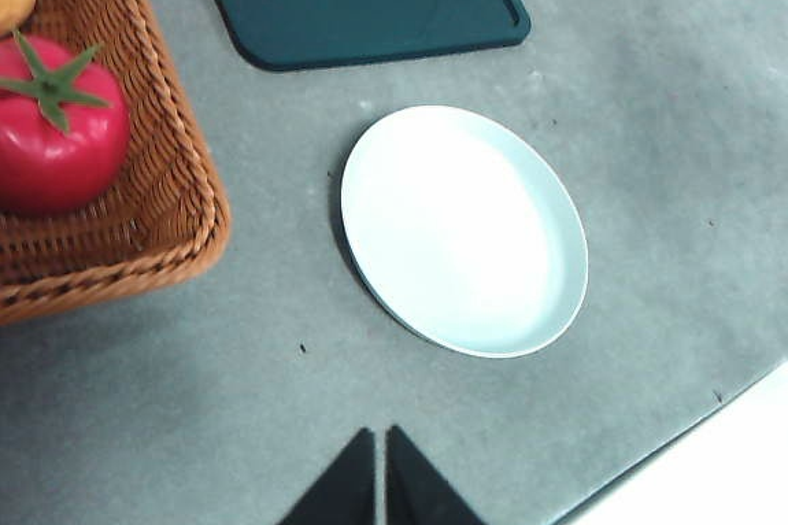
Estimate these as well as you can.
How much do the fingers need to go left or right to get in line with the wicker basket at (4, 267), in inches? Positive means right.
-7.2
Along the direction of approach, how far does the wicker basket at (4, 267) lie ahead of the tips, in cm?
18.3
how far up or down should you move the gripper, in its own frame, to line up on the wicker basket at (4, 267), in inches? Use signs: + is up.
-0.9
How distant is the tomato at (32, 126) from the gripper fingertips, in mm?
227
